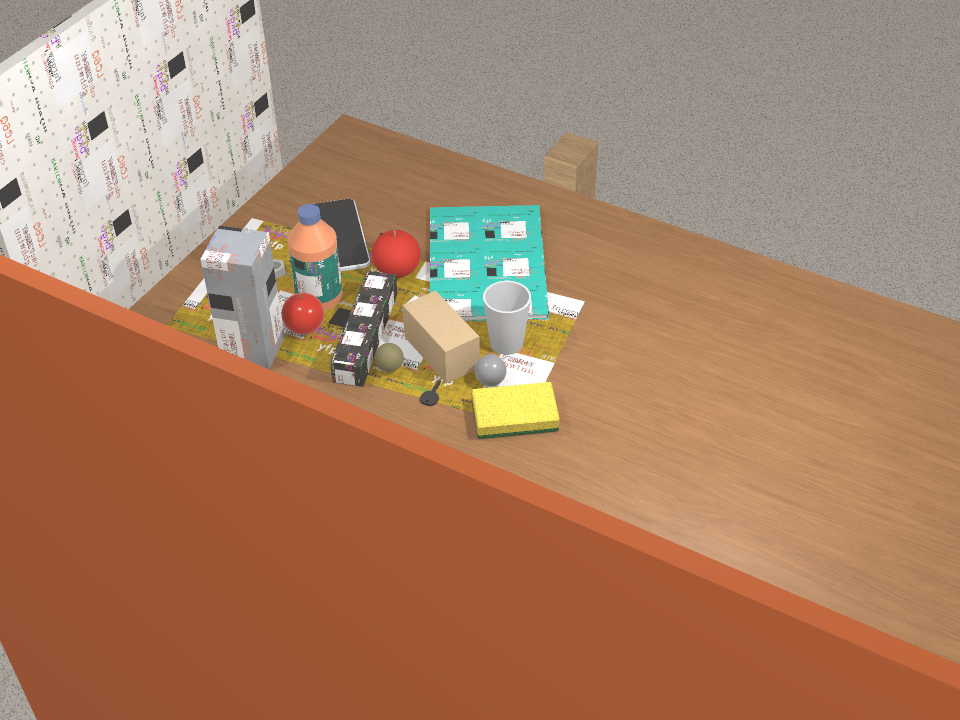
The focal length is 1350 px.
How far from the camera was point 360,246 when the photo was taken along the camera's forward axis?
2.02 metres

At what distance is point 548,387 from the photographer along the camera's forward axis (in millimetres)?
1791

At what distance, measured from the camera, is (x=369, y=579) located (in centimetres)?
128.8

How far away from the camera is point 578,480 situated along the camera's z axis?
1.71m

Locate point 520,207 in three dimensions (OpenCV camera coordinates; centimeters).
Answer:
(6.2, -23.5, 208.3)

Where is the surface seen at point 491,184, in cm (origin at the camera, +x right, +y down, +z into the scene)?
(1.8, -27.8, 214.2)

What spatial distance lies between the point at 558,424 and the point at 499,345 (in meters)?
0.16

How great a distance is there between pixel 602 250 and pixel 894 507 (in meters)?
0.59

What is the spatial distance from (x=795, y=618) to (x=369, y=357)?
947 millimetres

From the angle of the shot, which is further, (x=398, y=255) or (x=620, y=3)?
(x=620, y=3)

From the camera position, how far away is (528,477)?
5.626ft

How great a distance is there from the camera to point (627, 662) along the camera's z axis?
3.771 ft

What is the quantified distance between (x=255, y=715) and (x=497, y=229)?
2.635 feet

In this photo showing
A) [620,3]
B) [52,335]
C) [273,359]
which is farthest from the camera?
[620,3]

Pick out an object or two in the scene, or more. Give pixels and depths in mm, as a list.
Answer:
- box (364, 329): 1851 mm

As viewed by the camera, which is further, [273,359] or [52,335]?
[273,359]

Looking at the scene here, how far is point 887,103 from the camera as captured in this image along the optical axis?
3.93 m

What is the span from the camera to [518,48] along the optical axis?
4.15m
